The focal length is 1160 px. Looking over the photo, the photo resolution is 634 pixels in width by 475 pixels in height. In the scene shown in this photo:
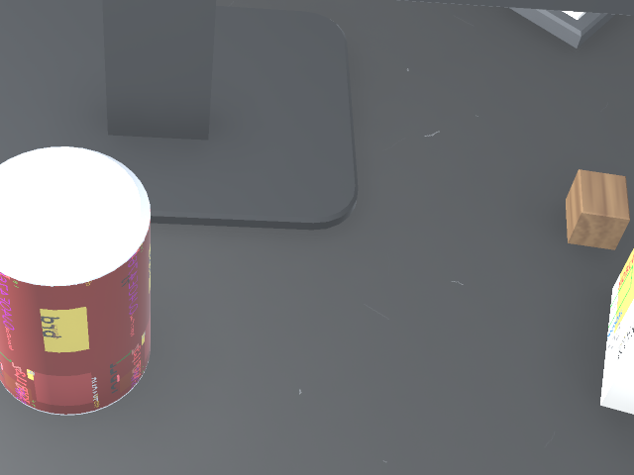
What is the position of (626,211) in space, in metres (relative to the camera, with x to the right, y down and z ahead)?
(0.166, -0.014, 0.623)

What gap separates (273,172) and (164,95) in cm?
7.2

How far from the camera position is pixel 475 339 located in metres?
0.593

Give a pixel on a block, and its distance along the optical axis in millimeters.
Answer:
[596, 210], 621 millimeters

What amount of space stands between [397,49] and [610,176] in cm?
16.3

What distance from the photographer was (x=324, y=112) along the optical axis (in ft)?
2.195

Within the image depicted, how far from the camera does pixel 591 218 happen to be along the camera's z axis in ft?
2.041

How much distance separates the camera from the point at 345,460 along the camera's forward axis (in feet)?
1.779

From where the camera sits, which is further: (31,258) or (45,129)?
(45,129)

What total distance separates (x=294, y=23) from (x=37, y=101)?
166 mm

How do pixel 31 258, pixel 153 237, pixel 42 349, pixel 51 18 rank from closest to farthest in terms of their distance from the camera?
1. pixel 31 258
2. pixel 42 349
3. pixel 153 237
4. pixel 51 18

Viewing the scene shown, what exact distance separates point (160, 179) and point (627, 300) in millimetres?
250

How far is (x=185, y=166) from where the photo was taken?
63.1cm

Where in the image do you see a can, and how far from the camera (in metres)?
(72, 279), 0.459 metres

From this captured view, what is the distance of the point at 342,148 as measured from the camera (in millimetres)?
653

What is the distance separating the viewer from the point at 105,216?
1.563 ft

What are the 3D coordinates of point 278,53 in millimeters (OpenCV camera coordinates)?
(-23, -110, 695)

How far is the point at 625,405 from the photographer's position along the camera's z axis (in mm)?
571

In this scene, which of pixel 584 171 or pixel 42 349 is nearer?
pixel 42 349
